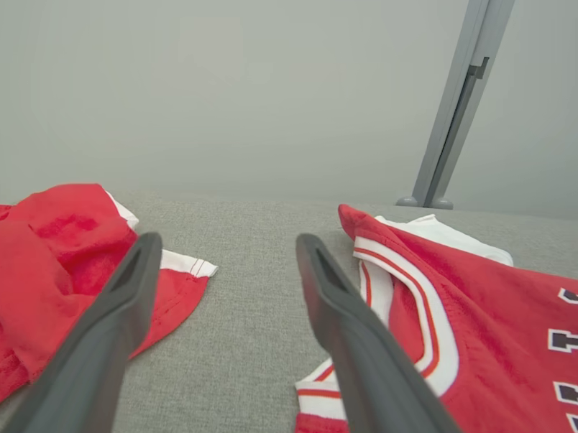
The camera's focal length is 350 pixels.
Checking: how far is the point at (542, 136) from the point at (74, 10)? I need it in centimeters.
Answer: 84.4
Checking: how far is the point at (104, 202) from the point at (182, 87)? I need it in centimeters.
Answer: 38.0
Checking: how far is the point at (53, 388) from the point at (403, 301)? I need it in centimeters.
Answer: 23.3
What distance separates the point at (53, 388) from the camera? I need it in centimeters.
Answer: 5.6
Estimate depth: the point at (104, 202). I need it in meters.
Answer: 0.308
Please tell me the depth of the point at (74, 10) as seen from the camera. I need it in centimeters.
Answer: 54.9
